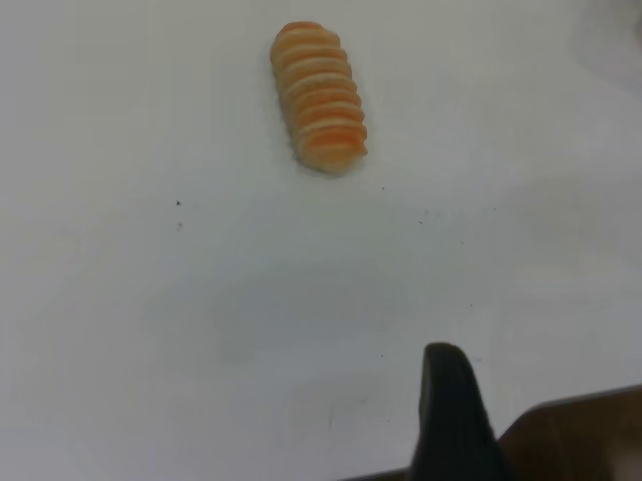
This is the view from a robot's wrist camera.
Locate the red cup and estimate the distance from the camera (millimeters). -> The camera can't see the red cup from here.
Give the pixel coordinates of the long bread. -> (319, 98)
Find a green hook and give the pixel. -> This image doesn't seem to have a green hook in it.
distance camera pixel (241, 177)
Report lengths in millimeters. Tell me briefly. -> Measured from the camera, pixel (241, 177) is 486 mm away.
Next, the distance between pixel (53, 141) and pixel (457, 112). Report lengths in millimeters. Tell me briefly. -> The estimated distance from pixel (457, 112) to pixel (53, 141) is 335 mm.
